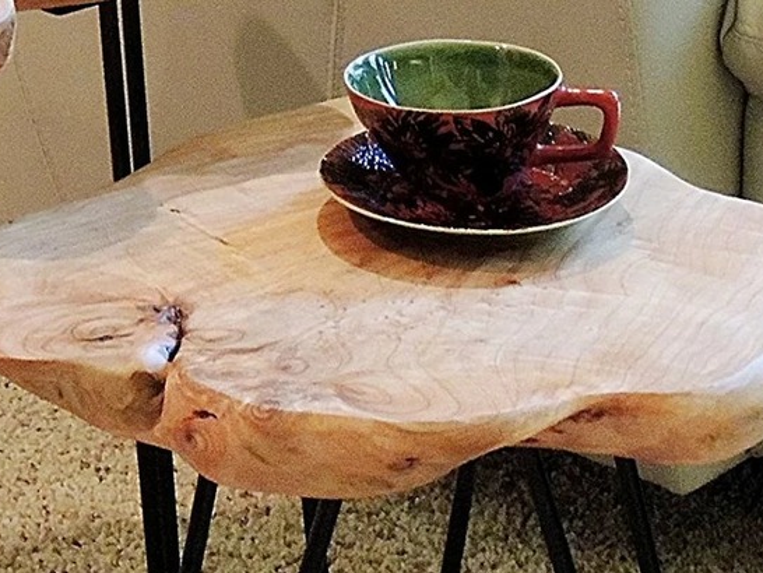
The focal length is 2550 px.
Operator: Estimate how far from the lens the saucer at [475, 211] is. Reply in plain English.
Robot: The estimated depth of the saucer at [475, 211] from the camera is 121.7 cm.
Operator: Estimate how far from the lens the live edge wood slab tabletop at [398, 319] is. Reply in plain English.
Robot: The estimated depth of the live edge wood slab tabletop at [398, 319] from the camera is 115.7 cm.
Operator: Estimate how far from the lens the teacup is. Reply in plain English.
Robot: The estimated depth of the teacup from the camera is 120.8 cm.
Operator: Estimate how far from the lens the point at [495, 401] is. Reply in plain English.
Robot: The estimated depth of the point at [495, 401] from the camera is 108.8 cm.
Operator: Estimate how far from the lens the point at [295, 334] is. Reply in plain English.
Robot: The estimated depth of the point at [295, 334] from the camera is 114.4 cm.
